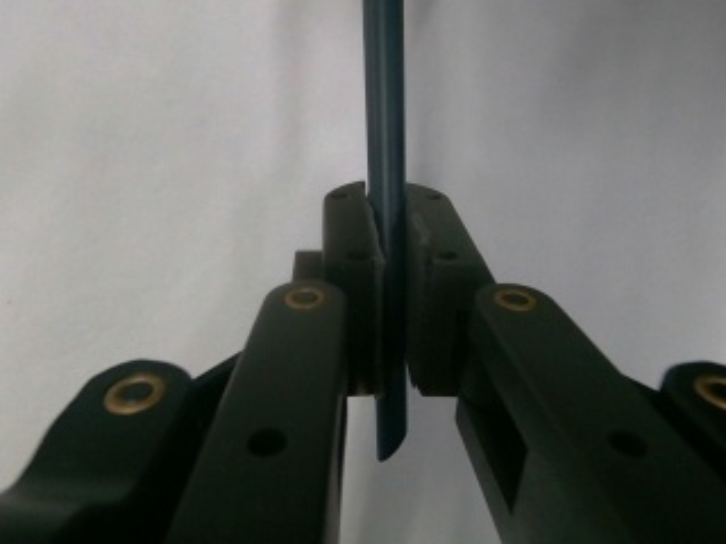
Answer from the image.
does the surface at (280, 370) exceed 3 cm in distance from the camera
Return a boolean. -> true
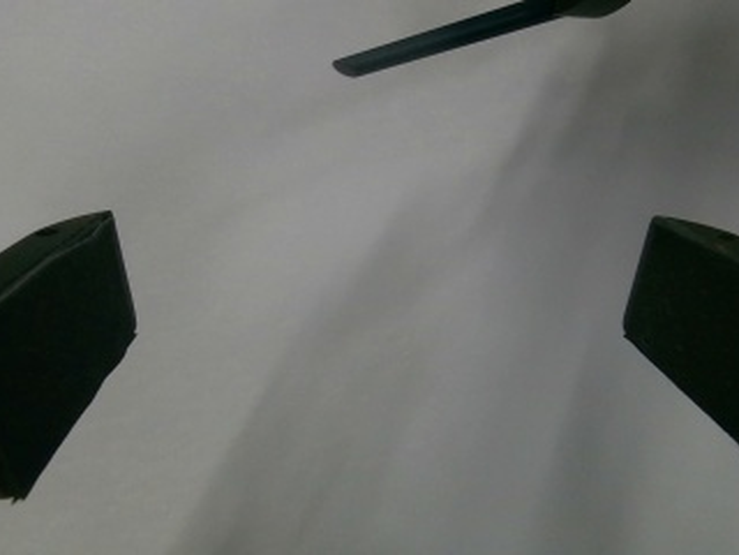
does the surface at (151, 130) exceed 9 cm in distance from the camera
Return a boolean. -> true
